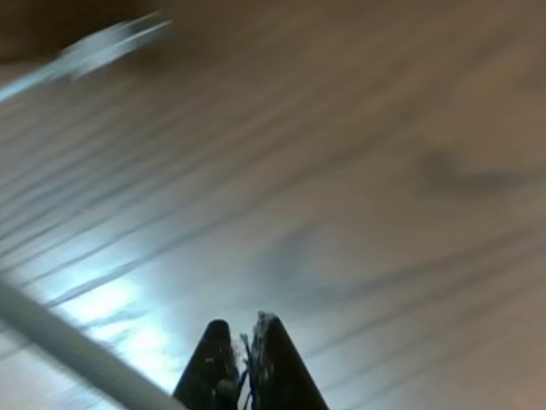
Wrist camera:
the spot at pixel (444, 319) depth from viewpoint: 9.1 inches
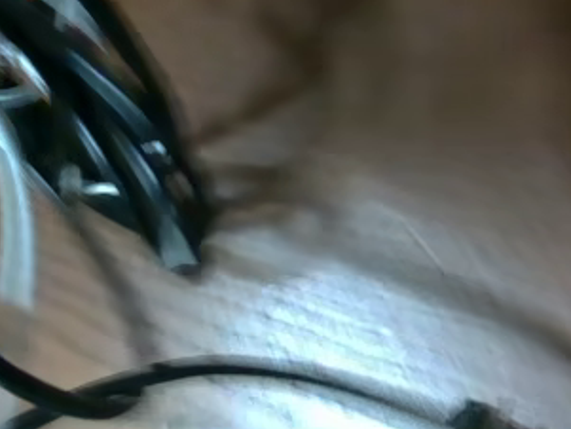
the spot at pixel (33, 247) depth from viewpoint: 8.1 inches
